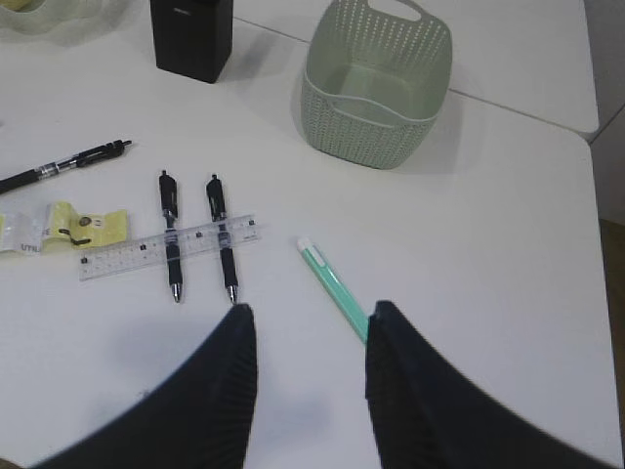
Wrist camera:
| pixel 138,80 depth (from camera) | 57.4 centimetres |
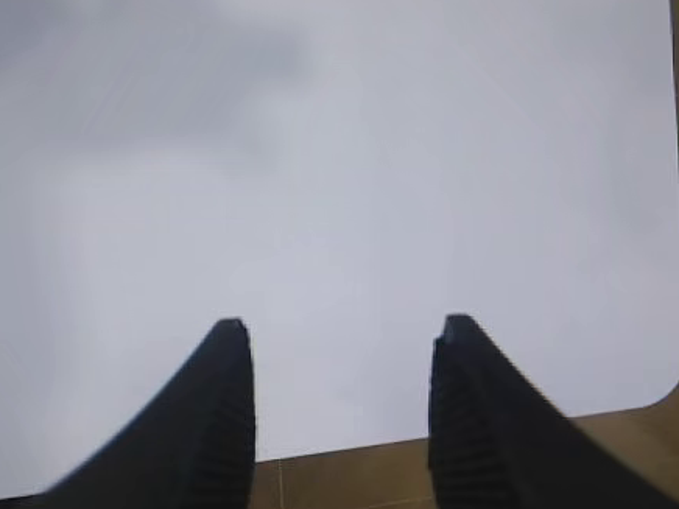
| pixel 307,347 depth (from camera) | 34.4 centimetres |
